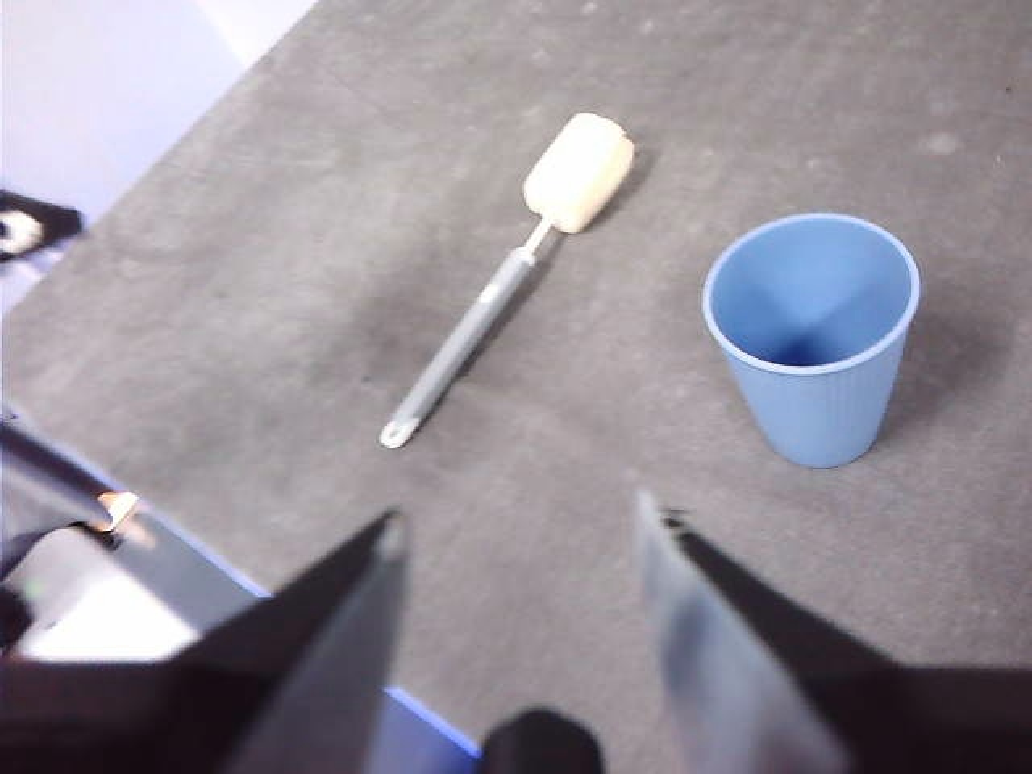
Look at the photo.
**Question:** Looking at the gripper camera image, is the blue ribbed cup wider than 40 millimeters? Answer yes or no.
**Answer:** Yes.

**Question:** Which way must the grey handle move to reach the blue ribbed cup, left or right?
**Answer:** Right.

